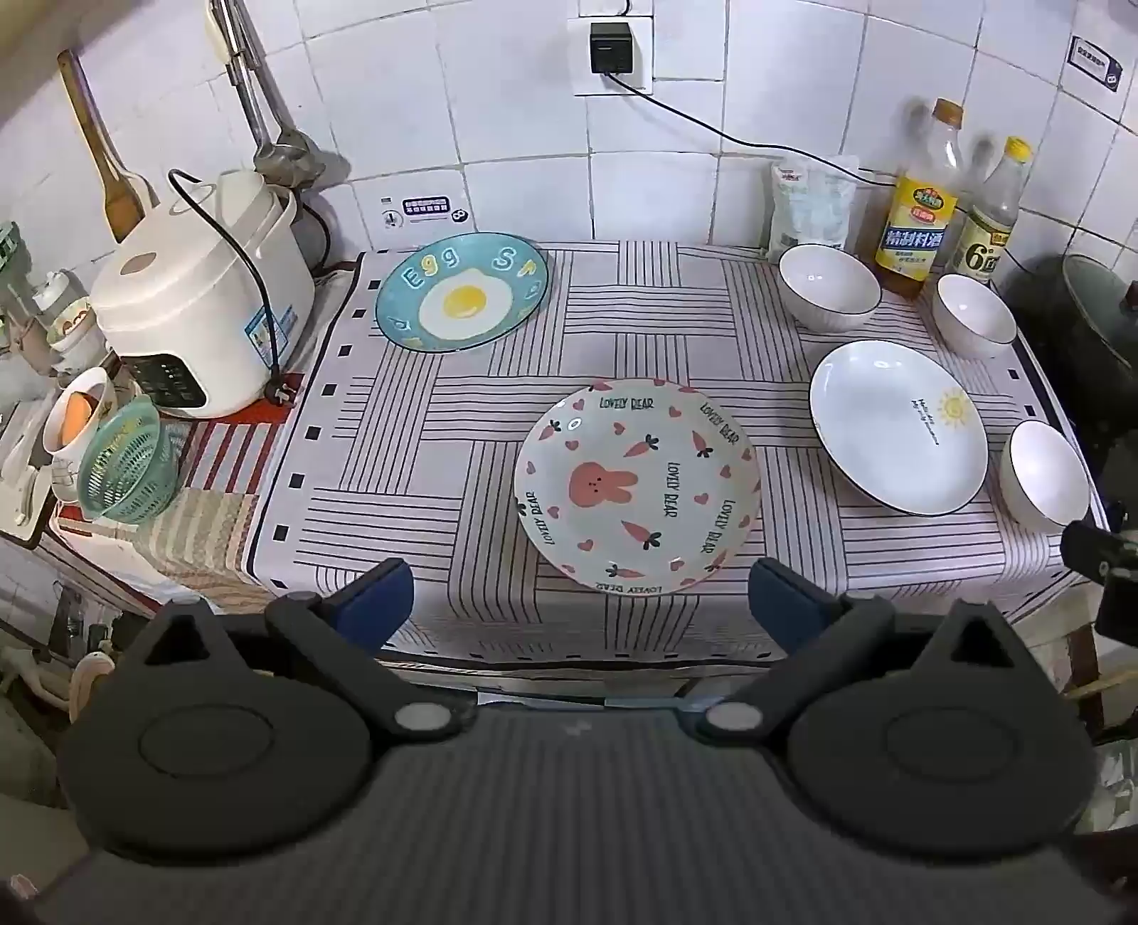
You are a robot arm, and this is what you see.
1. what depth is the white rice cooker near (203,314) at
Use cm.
42.9 cm
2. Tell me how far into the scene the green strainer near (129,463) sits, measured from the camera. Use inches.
17.9 in
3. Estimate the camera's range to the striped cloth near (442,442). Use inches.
20.0 in
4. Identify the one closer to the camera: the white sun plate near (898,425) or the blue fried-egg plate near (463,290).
The white sun plate
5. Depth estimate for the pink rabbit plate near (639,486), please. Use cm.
46.5 cm
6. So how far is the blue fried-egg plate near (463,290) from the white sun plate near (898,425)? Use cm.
51.5 cm
